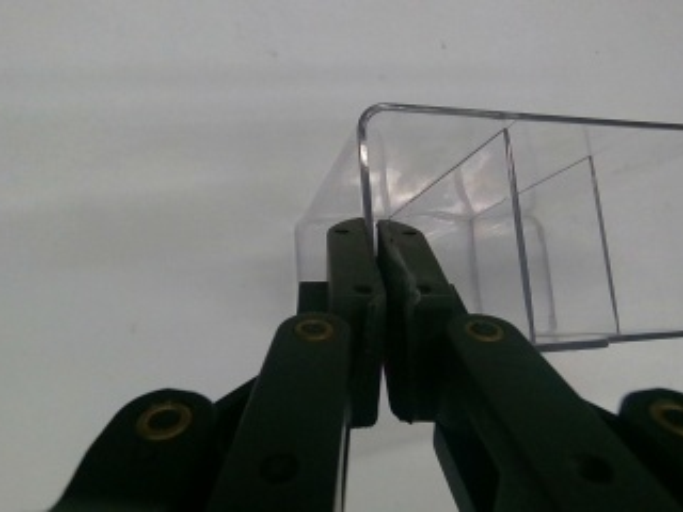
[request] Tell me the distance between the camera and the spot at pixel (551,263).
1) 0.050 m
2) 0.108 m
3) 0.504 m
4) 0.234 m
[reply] 4
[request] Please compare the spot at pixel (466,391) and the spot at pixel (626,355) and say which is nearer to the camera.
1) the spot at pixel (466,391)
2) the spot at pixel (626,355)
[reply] 1
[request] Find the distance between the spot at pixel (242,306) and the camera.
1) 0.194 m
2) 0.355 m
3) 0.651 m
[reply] 1
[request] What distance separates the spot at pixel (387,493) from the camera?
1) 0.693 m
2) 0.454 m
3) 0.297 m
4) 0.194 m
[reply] 4
